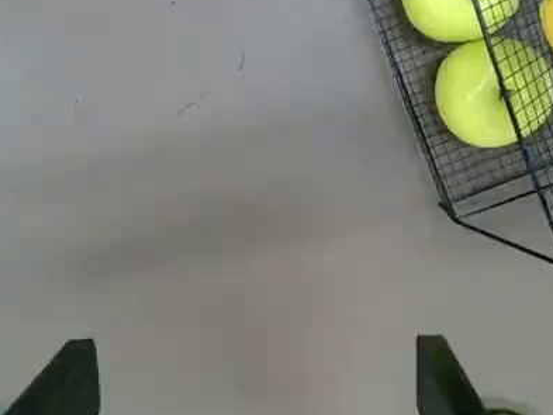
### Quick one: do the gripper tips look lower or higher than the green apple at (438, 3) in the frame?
Lower.

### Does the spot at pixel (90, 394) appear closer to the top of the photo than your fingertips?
No.

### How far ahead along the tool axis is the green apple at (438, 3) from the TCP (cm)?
About 35.8 cm.

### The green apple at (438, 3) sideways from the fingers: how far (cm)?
Right 14.0 cm.

